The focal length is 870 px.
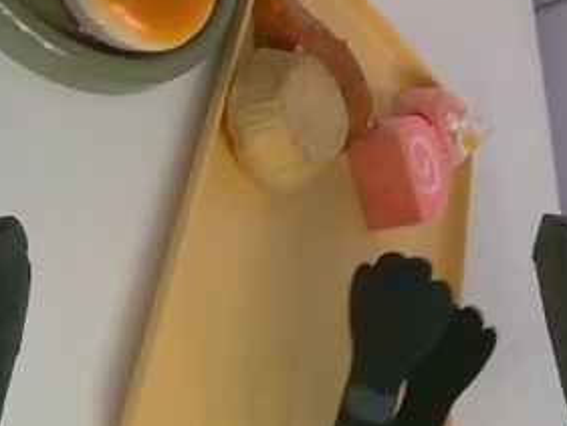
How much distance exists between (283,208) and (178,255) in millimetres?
83

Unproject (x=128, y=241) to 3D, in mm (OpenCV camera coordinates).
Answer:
(-60, 10, 340)

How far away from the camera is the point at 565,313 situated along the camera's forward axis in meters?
0.135

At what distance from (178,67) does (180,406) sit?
13.6 centimetres

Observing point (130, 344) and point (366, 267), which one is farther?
point (366, 267)

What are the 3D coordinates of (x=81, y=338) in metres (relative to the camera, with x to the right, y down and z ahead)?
(-0.072, 0.044, 0.316)

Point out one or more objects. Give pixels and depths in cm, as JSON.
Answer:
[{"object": "pink swirl cake", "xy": [402, 174], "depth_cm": 45.5}]

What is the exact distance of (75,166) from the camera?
325 millimetres

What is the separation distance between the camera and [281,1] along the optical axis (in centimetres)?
42.3

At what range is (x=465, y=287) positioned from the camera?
55.6 cm

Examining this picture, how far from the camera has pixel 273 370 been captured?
39.5cm

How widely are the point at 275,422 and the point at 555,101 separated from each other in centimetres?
51.2

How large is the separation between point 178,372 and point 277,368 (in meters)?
0.062

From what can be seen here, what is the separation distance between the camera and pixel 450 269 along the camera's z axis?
0.536 m

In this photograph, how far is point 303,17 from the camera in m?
0.434

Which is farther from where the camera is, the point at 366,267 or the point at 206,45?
the point at 366,267

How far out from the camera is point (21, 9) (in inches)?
11.61

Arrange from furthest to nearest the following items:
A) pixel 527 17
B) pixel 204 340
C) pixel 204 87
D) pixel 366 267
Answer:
1. pixel 527 17
2. pixel 366 267
3. pixel 204 87
4. pixel 204 340
